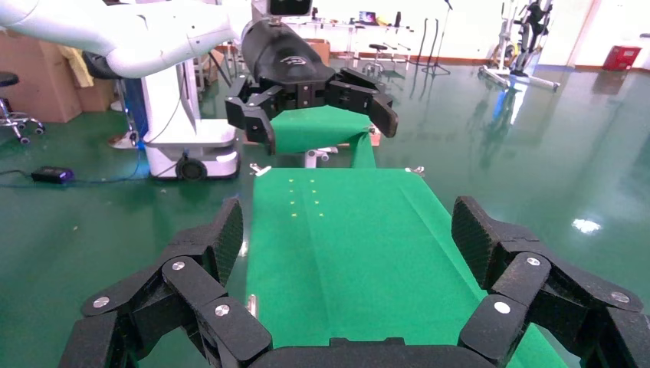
Measured from the camera, is the spot at pixel column 595, row 172 farther than the spot at pixel column 441, row 21? (yes/no)
no
Relative to the camera, is the spot at pixel column 72, row 115 nearer than the spot at pixel column 441, row 41? (yes/no)
yes
Which is the more distant of the spot at pixel column 86, row 130 and the spot at pixel column 74, row 227?
the spot at pixel column 86, row 130
need distance the spot at pixel column 86, row 130 to the spot at pixel column 74, row 227
In meters, please.
approx. 1.21 m
From where this photo was taken, how far away is the spot at pixel column 418, row 40, in meters?
approx. 4.55 m
Not the pixel distance, the real one: how far is the spot at pixel column 72, row 115 from the spot at pixel column 441, row 41, in meters?
approx. 4.36 m
Please compute the straight-line distance between the spot at pixel column 595, row 172 and the spot at pixel column 418, row 40. In meters, please.
approx. 2.99 m
